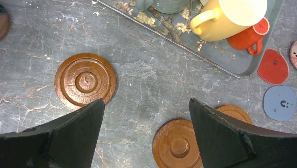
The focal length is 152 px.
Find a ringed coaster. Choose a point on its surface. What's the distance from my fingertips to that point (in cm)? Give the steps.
Where the fingertips would meet: pixel (146, 101), depth ≈ 15.0 cm
Ringed coaster: pixel (85, 81), depth ≈ 28.3 cm
Forward = object depth - fingertip depth = 28.3 - 15.0 = 13.3 cm
Right of the fingertips ≈ -11.4 cm
Down from the fingertips ≈ -2.3 cm
Total distance = √(forward² + right² + down²) = √(13.3² + (-11.4)² + (-2.3)²) = 17.7 cm
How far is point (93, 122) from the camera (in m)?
0.120
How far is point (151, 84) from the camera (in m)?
0.306
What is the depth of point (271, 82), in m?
0.344
